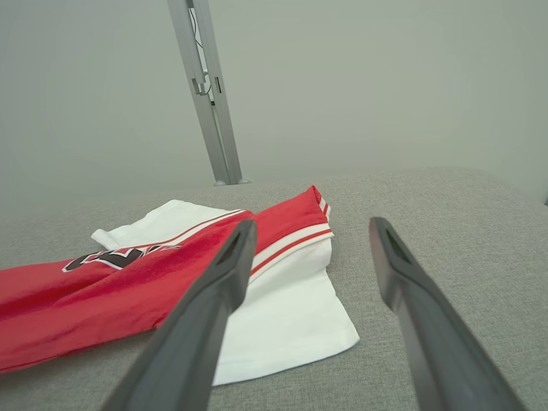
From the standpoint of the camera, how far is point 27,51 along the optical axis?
64.7 centimetres

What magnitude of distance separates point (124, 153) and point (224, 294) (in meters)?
0.790

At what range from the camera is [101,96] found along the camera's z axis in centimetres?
69.0

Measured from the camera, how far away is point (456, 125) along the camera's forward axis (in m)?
0.675

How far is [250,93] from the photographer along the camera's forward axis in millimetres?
669

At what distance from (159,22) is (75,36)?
189 mm

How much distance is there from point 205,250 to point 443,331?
240mm

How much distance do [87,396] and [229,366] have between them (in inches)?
4.05

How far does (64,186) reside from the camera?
0.820 m

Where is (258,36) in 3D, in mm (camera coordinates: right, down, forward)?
(-33, -363, 607)

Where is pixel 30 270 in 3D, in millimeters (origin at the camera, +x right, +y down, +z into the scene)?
(-244, 65, 300)

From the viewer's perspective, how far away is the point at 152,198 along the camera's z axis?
464mm

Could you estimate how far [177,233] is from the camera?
0.351 metres

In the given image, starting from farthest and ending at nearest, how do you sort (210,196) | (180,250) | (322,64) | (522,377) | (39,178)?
1. (39,178)
2. (322,64)
3. (210,196)
4. (180,250)
5. (522,377)

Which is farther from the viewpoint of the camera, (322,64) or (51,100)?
(51,100)

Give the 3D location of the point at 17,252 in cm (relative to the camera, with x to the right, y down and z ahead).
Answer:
(-32.0, 5.9, 37.3)

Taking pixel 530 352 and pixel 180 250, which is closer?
pixel 530 352

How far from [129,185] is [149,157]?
108 millimetres

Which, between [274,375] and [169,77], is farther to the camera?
[169,77]

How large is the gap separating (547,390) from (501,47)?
0.720 metres

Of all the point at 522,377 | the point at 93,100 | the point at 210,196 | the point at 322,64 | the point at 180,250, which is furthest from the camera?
the point at 93,100

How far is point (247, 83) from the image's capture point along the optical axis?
658 mm

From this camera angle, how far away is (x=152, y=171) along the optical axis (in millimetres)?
785
